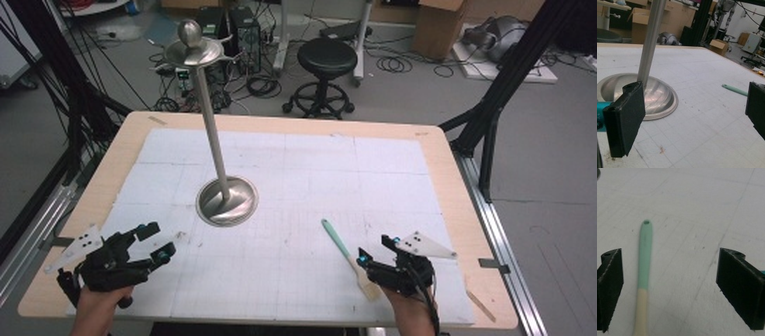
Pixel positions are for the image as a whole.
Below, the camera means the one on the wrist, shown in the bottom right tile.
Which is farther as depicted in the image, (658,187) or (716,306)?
(658,187)

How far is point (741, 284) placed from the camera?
84 mm

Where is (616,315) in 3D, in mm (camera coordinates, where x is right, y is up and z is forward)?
(-58, -58, 145)

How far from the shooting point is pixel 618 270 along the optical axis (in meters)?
0.089

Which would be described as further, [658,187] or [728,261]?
[658,187]

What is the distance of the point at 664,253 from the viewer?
194 mm

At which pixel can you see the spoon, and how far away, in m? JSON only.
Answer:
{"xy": [643, 274], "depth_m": 0.175}

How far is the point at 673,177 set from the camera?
313 millimetres

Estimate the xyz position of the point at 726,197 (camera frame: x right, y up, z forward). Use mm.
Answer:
(67, 83, 271)

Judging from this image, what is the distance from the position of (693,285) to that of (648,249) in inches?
2.70

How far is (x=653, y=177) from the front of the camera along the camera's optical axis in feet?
1.038

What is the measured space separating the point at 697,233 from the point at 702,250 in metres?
0.029

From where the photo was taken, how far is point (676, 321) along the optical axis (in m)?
0.145

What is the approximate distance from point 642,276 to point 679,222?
3.77 inches

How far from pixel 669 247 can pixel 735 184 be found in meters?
0.175

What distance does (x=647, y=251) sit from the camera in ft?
0.642

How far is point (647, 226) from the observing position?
22.4 centimetres

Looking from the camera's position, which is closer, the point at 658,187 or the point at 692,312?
the point at 692,312
